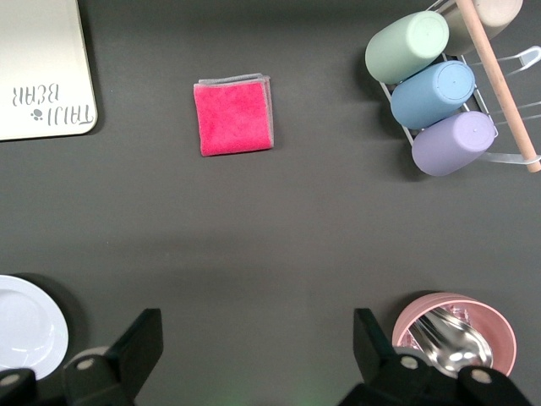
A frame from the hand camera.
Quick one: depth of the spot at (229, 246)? 59.5 centimeters
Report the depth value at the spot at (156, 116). 55.2 centimeters
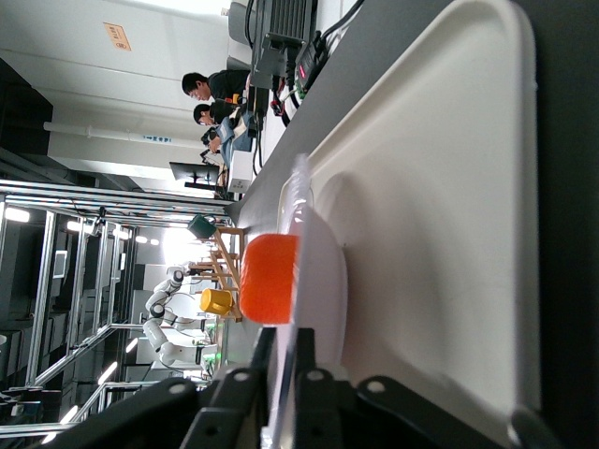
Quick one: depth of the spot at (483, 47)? 12.7 centimeters
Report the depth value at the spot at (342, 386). 11.9 centimeters
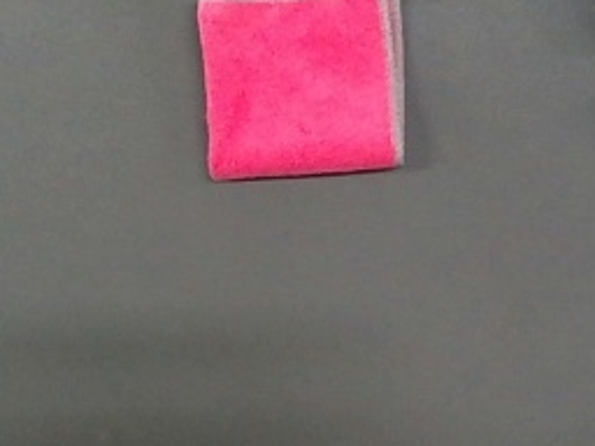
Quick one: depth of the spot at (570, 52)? 54.7 centimeters
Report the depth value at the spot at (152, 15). 57.5 centimeters
